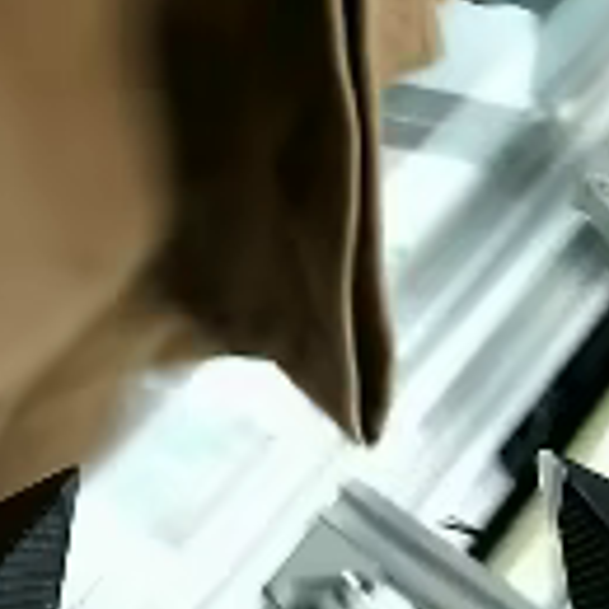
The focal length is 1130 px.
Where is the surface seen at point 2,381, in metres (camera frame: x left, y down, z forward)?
(0.057, 0.015, 0.212)

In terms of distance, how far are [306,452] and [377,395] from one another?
0.177 m

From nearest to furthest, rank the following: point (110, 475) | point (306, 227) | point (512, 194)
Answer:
point (306, 227) → point (110, 475) → point (512, 194)

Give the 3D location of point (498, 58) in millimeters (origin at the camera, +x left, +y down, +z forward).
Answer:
(-62, -79, 361)

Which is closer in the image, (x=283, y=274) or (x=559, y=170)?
(x=283, y=274)

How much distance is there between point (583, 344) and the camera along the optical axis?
610 mm

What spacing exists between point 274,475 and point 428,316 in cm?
8.8

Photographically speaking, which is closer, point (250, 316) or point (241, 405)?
point (250, 316)

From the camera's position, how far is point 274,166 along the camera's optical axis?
18.3 centimetres

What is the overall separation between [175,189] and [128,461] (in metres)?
0.115

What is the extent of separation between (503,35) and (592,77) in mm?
100

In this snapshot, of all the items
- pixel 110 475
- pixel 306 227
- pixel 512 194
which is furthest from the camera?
pixel 512 194

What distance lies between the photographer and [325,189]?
177 mm

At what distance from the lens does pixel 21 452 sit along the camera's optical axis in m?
0.236

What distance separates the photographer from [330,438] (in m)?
0.400

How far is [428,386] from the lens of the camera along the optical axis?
426mm

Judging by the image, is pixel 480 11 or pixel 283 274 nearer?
pixel 283 274

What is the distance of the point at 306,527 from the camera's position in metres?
0.382

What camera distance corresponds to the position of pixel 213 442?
33.0 cm

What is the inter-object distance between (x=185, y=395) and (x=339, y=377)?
0.103 m

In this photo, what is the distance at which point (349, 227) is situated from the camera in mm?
179

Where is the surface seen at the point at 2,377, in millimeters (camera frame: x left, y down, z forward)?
(56, 14, 210)

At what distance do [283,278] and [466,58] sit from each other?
16.6cm
